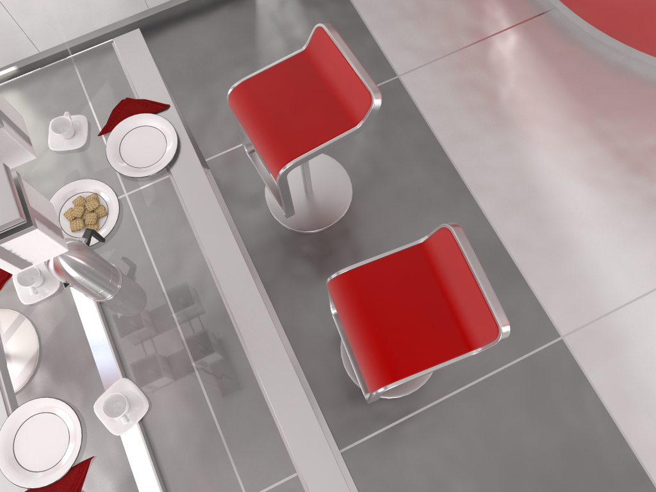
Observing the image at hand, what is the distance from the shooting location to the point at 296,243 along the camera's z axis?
2.64m

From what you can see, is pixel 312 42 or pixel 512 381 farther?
pixel 512 381

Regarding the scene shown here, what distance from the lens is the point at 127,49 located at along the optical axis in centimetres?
181

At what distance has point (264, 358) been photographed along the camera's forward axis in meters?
1.48

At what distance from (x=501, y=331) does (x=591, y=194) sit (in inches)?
53.9

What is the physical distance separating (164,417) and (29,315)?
0.48 metres

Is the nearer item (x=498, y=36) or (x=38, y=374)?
(x=38, y=374)

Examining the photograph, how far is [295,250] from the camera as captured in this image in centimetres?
263

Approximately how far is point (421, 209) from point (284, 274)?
72 centimetres

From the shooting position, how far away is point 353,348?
180 cm

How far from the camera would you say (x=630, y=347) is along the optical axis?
2.44m

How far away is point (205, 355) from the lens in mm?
1486

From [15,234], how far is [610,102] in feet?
9.24

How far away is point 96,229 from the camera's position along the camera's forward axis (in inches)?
63.2

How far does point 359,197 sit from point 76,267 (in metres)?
1.59

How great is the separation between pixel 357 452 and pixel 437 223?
3.53 ft

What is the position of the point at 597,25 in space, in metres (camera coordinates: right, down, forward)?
(1.35, -1.11, 2.85)

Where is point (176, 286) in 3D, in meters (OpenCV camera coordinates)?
(-0.41, 0.11, 1.55)

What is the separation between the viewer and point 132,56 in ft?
5.93

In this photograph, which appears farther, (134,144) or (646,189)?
(646,189)

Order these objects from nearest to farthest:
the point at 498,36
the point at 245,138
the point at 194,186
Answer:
1. the point at 194,186
2. the point at 245,138
3. the point at 498,36

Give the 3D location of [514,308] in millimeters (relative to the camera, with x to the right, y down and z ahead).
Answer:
(822, 276, 2508)

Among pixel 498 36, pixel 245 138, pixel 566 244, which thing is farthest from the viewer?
pixel 498 36
